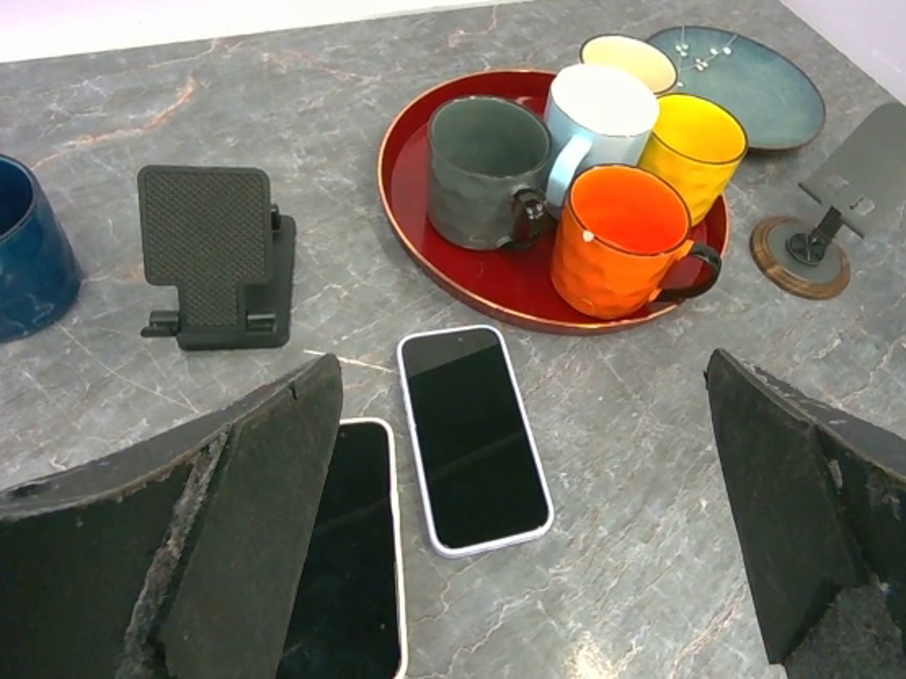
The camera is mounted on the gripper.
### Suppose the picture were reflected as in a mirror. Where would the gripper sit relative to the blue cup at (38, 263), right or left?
Left.

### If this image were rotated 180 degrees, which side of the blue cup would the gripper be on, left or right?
Left.

